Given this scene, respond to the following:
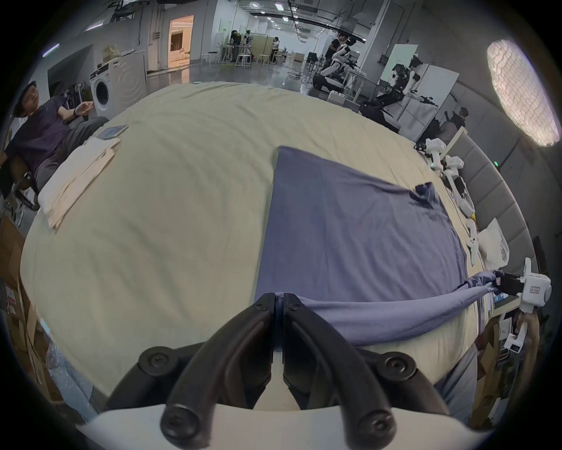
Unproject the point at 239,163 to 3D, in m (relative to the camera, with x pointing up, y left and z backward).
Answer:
(0.118, 0.080, -0.294)

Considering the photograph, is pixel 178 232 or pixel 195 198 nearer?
pixel 178 232

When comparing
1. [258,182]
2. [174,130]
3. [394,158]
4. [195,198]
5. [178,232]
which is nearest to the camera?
[178,232]

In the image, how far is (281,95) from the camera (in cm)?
60.4

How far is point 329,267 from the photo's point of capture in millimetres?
224

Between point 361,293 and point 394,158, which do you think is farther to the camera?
point 394,158

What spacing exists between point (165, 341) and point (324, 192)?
13.36 inches

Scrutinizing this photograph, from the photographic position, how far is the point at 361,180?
356 mm

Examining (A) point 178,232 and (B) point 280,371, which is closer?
(B) point 280,371

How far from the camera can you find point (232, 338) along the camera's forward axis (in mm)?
60

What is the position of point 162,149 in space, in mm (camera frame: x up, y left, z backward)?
(166, 262, -277)

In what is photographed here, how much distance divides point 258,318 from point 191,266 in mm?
146

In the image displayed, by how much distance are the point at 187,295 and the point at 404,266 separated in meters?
0.360

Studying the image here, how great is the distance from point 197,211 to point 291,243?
14.6 cm

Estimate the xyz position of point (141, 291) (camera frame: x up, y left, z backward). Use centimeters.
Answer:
(-8.4, 17.6, -14.9)

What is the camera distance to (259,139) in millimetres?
351

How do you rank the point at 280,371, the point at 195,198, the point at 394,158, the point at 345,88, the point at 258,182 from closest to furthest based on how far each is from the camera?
the point at 280,371, the point at 195,198, the point at 258,182, the point at 394,158, the point at 345,88

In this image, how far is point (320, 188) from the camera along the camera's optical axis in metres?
0.303

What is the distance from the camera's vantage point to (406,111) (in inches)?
82.21

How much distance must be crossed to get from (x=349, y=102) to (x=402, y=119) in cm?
115.8

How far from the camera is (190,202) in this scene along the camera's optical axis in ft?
0.752

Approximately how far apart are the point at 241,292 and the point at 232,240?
0.226 ft

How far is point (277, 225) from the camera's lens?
0.241m
